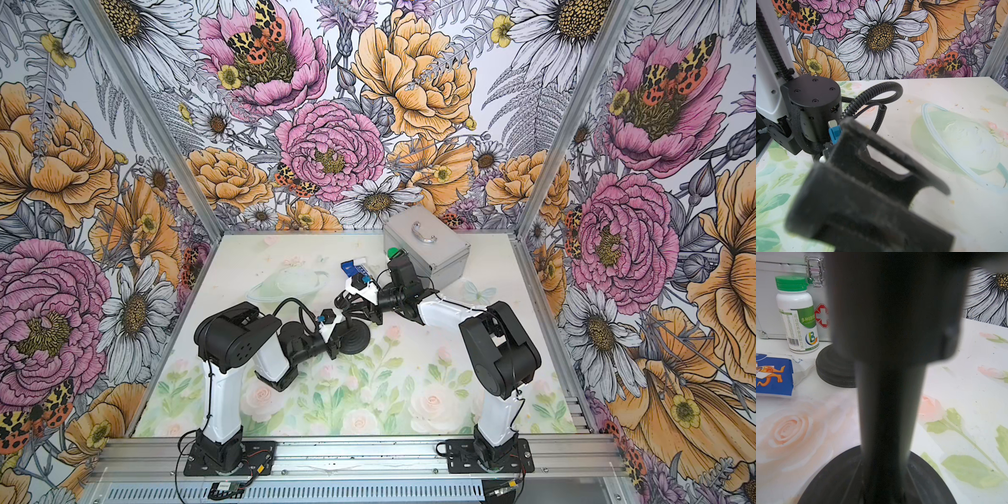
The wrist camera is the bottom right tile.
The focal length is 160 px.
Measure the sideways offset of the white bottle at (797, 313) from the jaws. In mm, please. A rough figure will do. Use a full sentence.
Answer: The left/right displacement of the white bottle at (797, 313) relative to the tool tip is 132 millimetres to the left.
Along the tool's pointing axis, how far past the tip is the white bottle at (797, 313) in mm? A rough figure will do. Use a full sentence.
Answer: In the pointing direction, the distance still to close between the jaws and the white bottle at (797, 313) is 199 millimetres.
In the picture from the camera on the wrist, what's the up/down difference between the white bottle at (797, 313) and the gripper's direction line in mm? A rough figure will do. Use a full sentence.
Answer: On the wrist cam picture, the white bottle at (797, 313) is away from where the fingers aim, vertically, by 58 millimetres up.
